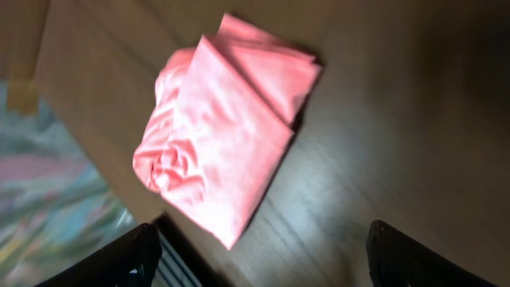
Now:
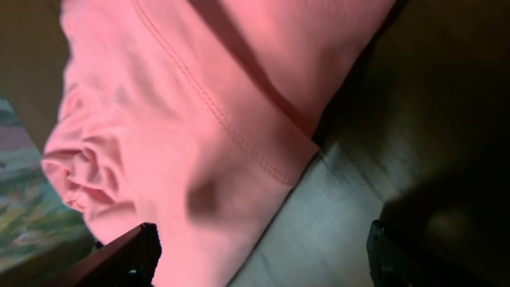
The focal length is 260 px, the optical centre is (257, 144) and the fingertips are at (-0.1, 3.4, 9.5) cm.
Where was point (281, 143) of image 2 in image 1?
[277, 133]
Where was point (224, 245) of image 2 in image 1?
[251, 186]
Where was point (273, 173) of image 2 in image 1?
[274, 146]
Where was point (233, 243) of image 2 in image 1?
[256, 183]
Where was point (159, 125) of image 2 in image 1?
[224, 129]
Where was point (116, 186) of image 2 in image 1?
[187, 167]
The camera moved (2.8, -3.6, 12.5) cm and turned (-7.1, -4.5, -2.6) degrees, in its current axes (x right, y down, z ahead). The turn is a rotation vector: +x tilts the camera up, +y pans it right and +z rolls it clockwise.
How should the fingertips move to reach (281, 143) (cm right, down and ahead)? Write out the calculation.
Same point in image 1: (277, 133)
Lens distortion: small
Without the rotation = (277, 133) rotated by (7.1, 4.5, 2.6) degrees = (299, 102)
Parallax in y = 102 - 143 = -41 px
Pixels from centre = 102 - 144 = -42 px
Depth = (focal length × move down - pixels from centre × move ahead) / parallax = (260 × (-3.6) - (-42) × 12.5) / (-41) = (-936 - (-525)) / (-41) = -411 / (-41) = 10.0 cm
Right of the camera = (x - centre x) × depth / focal length = (281 - 257) × 10.0 / 260 = 0.9 cm
Down from the camera = (y - centre y) × depth / focal length = (143 - 144) × 10.0 / 260 = 0.0 cm
Offset = (right, down, depth) - fingertips = (0.9, 0.0, 10.0) - (-0.1, 3.4, 9.5) = (1.0, -3.4, 0.5) cm
Would closing now pinch that exact spot? no
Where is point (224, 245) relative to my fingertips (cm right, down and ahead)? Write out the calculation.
Same point in image 1: (251, 186)
Lens distortion: small
Without the rotation = (251, 186) rotated by (7.1, 4.5, 2.6) degrees = (270, 154)
Parallax in y = 154 - 245 = -91 px
Pixels from centre = 154 - 144 = 10 px
Depth = (focal length × move down - pixels from centre × move ahead) / parallax = (260 × (-3.6) - 10 × 12.5) / (-91) = (-936 - 125) / (-91) = -1061 / (-91) = 11.7 cm
Right of the camera = (x - centre x) × depth / focal length = (224 - 257) × 11.7 / 260 = -1.5 cm
Down from the camera = (y - centre y) × depth / focal length = (245 - 144) × 11.7 / 260 = 4.5 cm
Offset = (right, down, depth) - fingertips = (-1.5, 4.5, 11.7) - (-0.1, 3.4, 9.5) = (-1.4, 1.1, 2.2) cm
Would closing now pinch that exact spot? no
